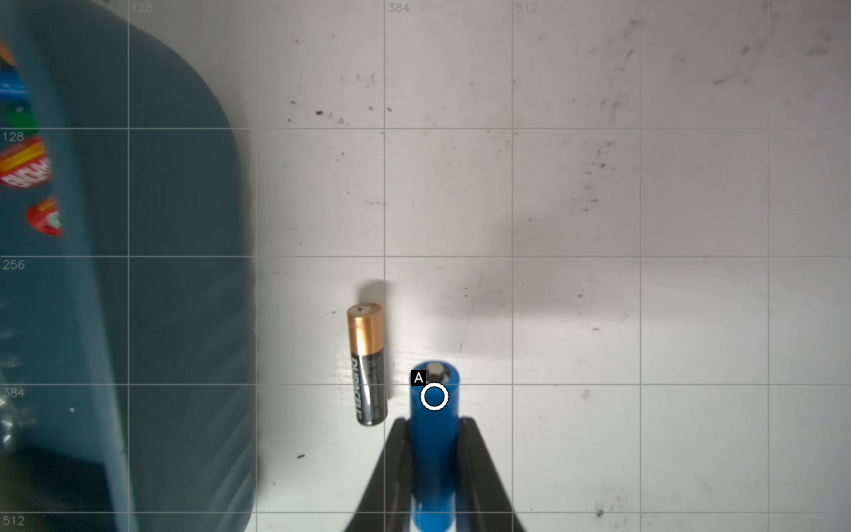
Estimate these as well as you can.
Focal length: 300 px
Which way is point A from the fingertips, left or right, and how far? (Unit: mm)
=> Right by 2 mm
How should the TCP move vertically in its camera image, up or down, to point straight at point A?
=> Up
